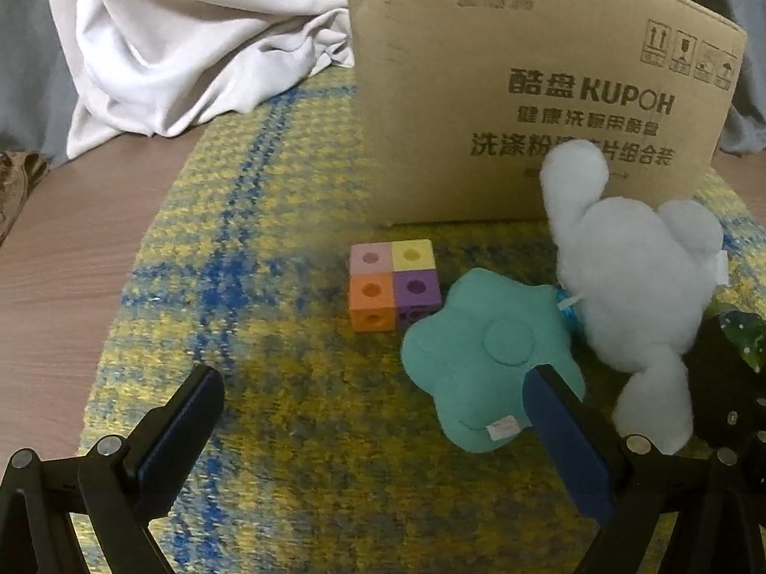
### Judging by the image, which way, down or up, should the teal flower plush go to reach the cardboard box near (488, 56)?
Up

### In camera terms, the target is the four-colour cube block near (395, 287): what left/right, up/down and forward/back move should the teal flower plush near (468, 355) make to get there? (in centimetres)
Left: 2.6 cm / up: 2.3 cm / forward: 3.1 cm

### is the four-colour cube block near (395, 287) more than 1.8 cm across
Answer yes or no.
Yes

